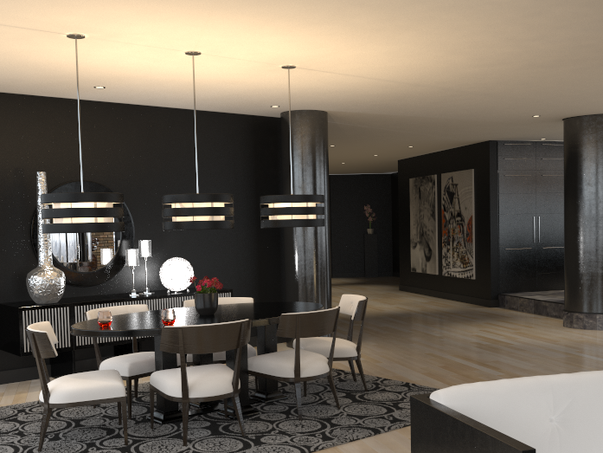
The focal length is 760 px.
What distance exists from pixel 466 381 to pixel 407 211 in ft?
29.6

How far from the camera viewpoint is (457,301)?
1346 centimetres

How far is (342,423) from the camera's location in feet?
17.6

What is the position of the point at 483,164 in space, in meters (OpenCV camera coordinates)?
(3.01, -1.03, 12.63)

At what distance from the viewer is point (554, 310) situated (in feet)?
36.0

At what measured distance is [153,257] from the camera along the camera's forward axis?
27.1 ft

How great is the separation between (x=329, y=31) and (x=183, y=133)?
11.8ft

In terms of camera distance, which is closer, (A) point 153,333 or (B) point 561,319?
(A) point 153,333

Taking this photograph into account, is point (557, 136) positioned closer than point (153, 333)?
No

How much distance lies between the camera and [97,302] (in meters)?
7.22

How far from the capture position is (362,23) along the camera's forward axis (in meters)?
5.07

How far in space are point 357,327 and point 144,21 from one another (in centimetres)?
638

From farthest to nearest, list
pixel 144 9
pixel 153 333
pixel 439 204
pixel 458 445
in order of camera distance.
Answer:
pixel 439 204
pixel 153 333
pixel 144 9
pixel 458 445

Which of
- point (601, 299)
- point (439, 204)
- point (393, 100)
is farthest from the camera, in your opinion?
point (439, 204)

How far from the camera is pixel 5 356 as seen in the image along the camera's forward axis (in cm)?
727

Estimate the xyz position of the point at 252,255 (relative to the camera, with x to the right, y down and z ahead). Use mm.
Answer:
(-582, 351, 9053)

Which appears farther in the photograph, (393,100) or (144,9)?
(393,100)

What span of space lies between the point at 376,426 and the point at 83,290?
12.4 ft

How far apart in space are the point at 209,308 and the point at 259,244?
3382mm

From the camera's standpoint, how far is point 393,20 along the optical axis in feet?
16.4

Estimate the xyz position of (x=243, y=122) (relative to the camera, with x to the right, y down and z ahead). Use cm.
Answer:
(-67, -120, 900)

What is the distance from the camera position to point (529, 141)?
1263cm

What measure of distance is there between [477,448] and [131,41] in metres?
3.99
